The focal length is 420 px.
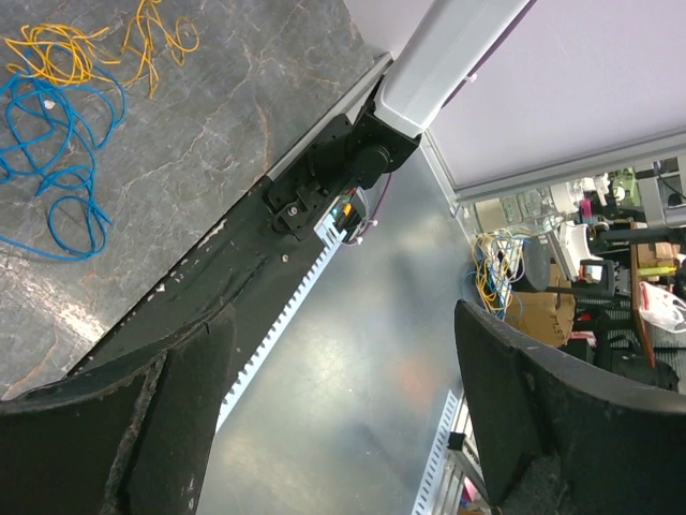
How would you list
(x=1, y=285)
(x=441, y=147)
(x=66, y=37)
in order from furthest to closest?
1. (x=441, y=147)
2. (x=66, y=37)
3. (x=1, y=285)

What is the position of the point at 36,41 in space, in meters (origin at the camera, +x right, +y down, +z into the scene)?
(-0.231, -0.160, 0.308)

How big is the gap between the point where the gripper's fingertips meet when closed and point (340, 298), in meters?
0.375

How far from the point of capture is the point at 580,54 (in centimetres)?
58.1

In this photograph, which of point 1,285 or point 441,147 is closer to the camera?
point 1,285

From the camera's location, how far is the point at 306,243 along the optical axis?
48.8cm

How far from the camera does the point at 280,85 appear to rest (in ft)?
1.627

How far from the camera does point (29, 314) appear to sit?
0.283 metres

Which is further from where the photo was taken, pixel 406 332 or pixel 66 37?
pixel 406 332

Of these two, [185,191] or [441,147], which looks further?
[441,147]

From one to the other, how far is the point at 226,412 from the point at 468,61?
0.367 meters

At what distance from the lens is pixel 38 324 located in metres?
0.286

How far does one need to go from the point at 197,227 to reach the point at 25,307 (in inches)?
5.78

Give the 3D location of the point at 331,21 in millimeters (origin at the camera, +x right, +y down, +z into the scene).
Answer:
(-25, -335, 592)

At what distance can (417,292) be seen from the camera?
661 millimetres

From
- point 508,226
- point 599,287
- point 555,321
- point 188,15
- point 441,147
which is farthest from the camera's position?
point 599,287

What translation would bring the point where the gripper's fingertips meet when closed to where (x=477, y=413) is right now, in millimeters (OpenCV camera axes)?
(40, 26, -26)

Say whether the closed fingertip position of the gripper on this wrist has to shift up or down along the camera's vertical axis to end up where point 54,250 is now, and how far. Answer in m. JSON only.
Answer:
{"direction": "up", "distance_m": 0.025}

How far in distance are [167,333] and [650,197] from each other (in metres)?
0.853

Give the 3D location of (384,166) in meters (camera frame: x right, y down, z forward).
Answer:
(0.035, -0.092, 0.425)

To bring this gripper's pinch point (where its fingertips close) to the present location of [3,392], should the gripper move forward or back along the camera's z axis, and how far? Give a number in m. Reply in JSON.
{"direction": "forward", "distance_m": 0.118}

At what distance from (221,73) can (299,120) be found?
11.1 centimetres

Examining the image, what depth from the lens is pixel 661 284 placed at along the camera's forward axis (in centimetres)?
311.7

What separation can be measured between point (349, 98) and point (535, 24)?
275mm

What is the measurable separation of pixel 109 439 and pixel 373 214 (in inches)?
21.35

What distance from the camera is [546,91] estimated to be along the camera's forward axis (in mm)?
631

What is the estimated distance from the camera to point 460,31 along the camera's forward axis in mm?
316
